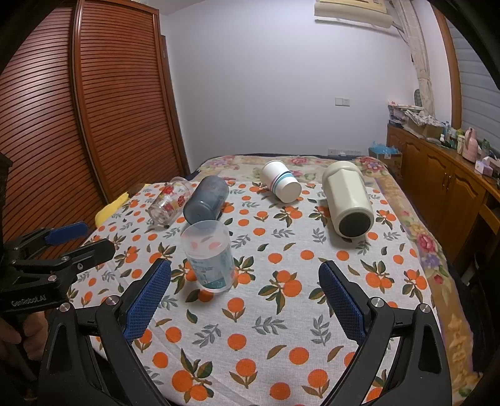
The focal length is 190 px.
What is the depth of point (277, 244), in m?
0.301
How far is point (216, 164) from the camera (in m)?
1.396
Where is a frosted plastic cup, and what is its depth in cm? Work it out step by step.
Location: (205, 241)
Endpoints: (188, 260), (231, 253)
Span in the image = √((231 - 188)² + (260 - 253)²) = 44 px
True span ≈ 4.9 cm
Depth = focal length × true span / span in the image = 190 × 4.9 / 44 = 21.2 cm
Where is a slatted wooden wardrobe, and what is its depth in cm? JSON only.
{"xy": [89, 127], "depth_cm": 60.8}
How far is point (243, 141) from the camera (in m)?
2.221
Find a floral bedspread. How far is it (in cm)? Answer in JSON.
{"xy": [235, 168], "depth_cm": 129.7}
